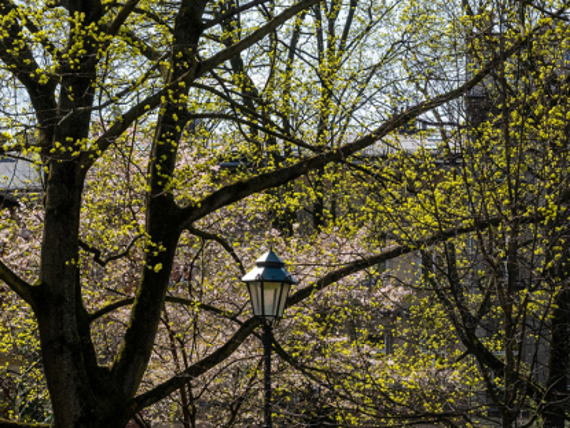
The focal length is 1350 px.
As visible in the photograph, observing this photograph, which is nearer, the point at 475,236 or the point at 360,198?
the point at 475,236

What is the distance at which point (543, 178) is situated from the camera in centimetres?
1380

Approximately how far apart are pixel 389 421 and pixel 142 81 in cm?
469

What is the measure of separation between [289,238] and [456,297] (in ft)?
38.8

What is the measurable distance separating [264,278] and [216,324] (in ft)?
36.5

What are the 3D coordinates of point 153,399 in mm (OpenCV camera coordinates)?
(-1714, 2412, 17468)

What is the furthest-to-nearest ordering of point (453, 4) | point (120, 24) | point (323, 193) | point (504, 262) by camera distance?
point (453, 4) → point (323, 193) → point (120, 24) → point (504, 262)

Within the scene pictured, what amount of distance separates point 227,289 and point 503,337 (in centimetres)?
1193

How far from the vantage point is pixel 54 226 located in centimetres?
1682

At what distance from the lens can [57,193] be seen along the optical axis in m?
16.7

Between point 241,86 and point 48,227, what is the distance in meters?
3.14

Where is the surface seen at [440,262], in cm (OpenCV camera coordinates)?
(170, 53, 1489)

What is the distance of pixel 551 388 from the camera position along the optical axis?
13221mm

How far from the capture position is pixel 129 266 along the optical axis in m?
25.0

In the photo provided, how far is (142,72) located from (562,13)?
5764mm

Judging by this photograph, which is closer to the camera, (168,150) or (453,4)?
(168,150)

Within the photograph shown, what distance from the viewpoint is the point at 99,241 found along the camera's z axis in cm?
2014

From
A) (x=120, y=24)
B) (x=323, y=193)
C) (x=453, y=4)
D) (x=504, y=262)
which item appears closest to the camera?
(x=504, y=262)

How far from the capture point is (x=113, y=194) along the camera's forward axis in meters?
22.5

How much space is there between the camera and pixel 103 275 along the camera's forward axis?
25454 millimetres

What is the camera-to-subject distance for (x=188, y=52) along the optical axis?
52.0 feet

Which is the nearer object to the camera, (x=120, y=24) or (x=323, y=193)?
(x=120, y=24)

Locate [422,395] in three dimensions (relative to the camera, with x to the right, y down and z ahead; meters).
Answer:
(1.63, 2.15, 16.08)
